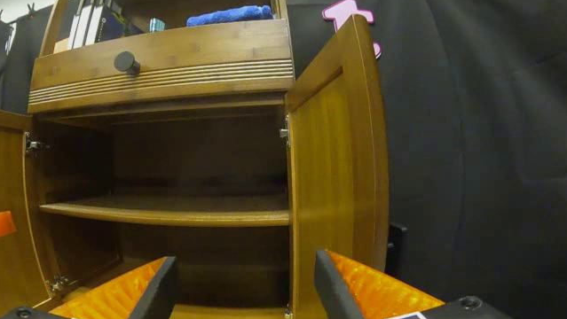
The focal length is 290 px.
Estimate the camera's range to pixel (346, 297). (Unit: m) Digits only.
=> 0.10
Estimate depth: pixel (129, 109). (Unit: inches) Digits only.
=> 18
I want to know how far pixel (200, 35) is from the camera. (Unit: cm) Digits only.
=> 44
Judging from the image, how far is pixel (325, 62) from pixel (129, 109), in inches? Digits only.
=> 15
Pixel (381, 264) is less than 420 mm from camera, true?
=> Yep.
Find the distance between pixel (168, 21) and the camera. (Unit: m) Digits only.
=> 0.79
